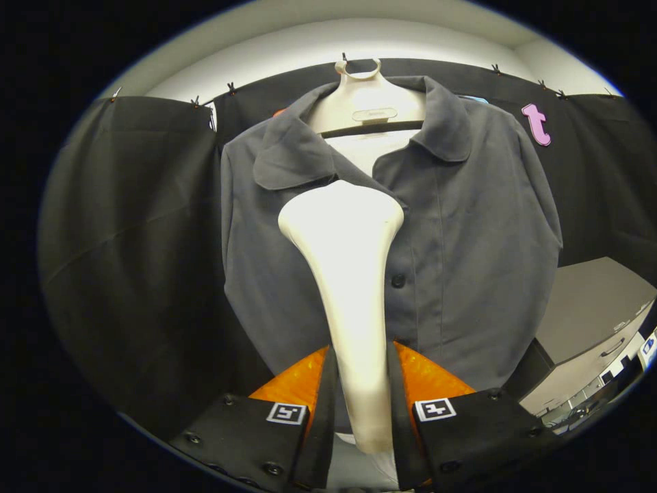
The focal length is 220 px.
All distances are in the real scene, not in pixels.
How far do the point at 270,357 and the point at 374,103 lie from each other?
0.426m

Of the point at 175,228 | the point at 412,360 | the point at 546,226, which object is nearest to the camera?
the point at 412,360

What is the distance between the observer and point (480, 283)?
22.7cm

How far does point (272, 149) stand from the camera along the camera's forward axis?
0.236 meters

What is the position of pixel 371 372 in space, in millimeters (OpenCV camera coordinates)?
(23, 86, 112)

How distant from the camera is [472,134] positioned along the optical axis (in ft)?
0.647

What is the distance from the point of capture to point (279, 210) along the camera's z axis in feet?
0.820

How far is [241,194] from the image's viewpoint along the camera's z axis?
264 millimetres

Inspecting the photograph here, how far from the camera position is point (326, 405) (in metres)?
0.071

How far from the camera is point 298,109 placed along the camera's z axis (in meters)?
0.220

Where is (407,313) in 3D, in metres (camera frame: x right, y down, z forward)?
(0.094, 0.094, 0.249)

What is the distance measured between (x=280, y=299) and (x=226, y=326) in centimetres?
78.8

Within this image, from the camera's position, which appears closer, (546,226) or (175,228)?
(546,226)

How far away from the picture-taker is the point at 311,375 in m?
0.099

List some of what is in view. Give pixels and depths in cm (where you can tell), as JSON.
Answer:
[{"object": "white garment steamer", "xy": [348, 287], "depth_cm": 12.5}, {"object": "grey cabinet", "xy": [591, 322]}, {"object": "grey collared shirt", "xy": [465, 260], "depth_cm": 22.7}, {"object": "pale hanger", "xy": [365, 103]}]

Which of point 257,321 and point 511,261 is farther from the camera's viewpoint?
point 257,321

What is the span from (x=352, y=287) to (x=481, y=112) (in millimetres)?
303

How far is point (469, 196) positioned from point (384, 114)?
0.494 feet
